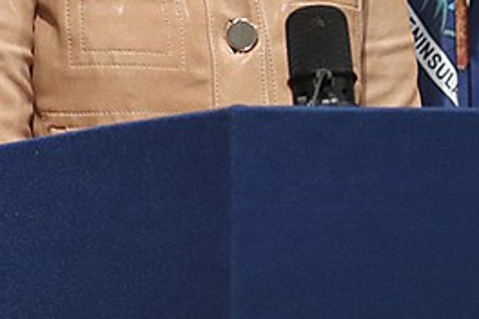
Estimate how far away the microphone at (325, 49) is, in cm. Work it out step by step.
Opposite edges: (317, 4), (324, 105)
Real size across the view ≈ 7.3 cm
Size in the image = sqrt((324 - 317)^2 + (105 - 4)^2) = 101 px
Focal length ≈ 4340 px
Distance = focal length * real size / size in the image = 4340 * 7.3 / 101 = 313.7 cm
